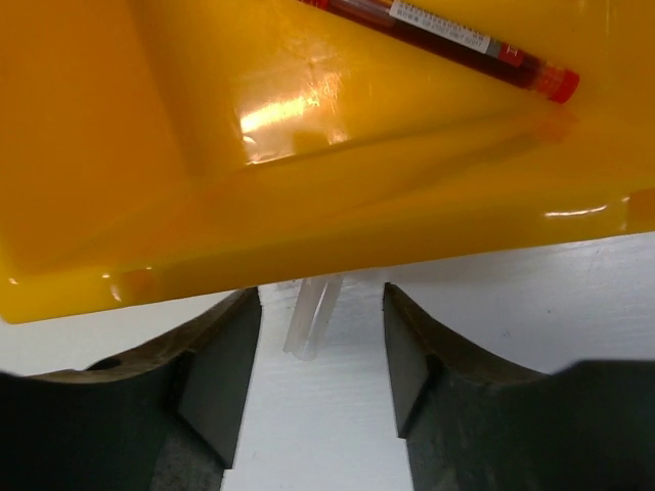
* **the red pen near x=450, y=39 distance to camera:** 0.114 m.
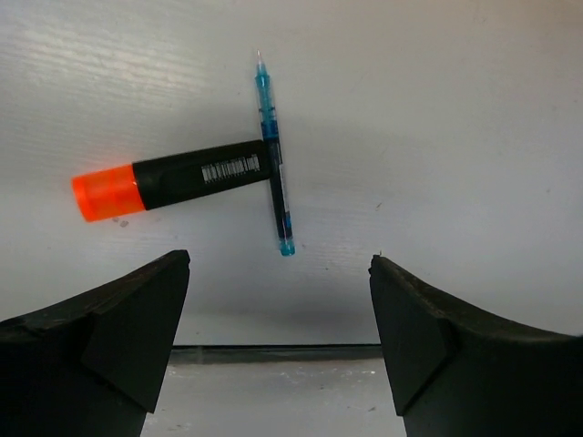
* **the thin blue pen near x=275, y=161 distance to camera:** 0.213 m.
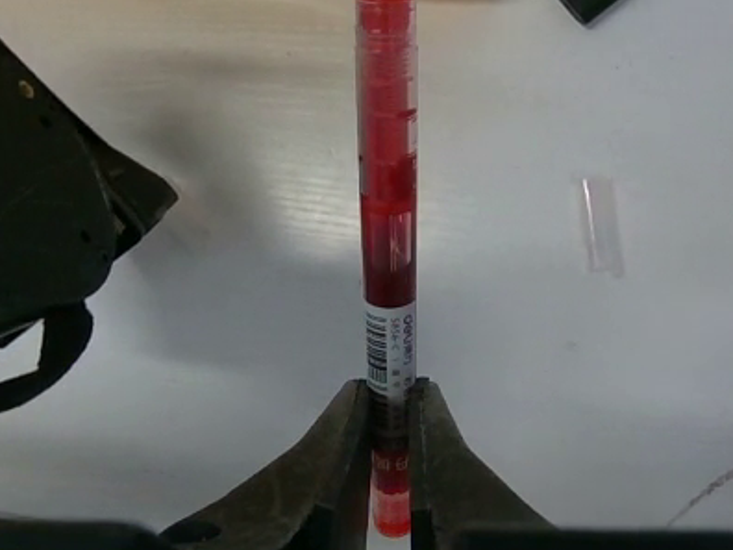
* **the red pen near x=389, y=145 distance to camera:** 0.117 m.
